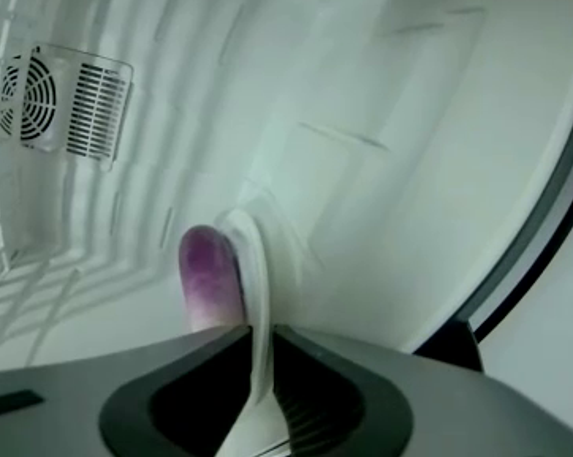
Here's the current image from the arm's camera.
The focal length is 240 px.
### Estimate the real-world distance between the eggplant located at (209, 274) and the fan vent located at (59, 103). Reply in plain English.
About 21.2 centimeters, straight-line.

### please estimate depth for the eggplant located at (209, 274)
Reply in plain English.
Around 16.5 centimeters.

### Which is further off, the fan vent located at (59, 103) or the spot at (132, 301)? Reply in plain English.
The spot at (132, 301).

### What's the depth of the spot at (124, 67) in this frame? Reply in plain English.
It's about 15.6 centimeters away.

### How far from the spot at (187, 184) is the spot at (124, 67)? Reply in plain English.
Somewhere around 12.7 centimeters.

